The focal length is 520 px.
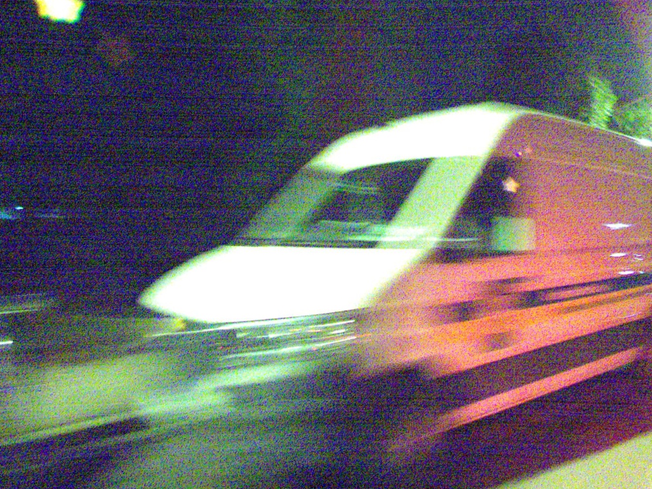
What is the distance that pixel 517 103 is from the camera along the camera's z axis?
4.06 meters

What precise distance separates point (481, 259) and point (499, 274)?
8.1 inches

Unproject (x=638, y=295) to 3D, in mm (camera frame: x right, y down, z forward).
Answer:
(3017, 474, 4935)

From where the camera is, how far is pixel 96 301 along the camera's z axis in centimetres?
794

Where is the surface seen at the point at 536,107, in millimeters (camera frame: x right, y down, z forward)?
(1710, -1064, 4132)

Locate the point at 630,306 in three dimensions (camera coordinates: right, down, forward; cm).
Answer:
(285, 56, 479)

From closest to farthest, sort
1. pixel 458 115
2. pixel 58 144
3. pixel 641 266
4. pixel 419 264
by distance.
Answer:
pixel 419 264 → pixel 458 115 → pixel 641 266 → pixel 58 144

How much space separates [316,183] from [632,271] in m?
3.09

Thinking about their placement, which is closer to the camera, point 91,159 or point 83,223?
point 91,159

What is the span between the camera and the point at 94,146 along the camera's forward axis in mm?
6166

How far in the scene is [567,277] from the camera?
4.10 meters

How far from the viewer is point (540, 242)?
392 cm

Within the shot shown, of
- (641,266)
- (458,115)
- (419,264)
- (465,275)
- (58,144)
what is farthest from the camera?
(58,144)

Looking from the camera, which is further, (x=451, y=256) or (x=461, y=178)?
(x=461, y=178)

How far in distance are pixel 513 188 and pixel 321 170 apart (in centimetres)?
177

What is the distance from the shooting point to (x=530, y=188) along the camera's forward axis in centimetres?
390

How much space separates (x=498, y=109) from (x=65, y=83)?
517 cm

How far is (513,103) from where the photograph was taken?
158 inches

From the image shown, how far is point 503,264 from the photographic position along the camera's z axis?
360cm

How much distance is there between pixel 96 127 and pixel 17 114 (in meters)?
1.35

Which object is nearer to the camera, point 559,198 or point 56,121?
point 559,198

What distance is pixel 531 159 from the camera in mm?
3970

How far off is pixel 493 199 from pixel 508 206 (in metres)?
0.20
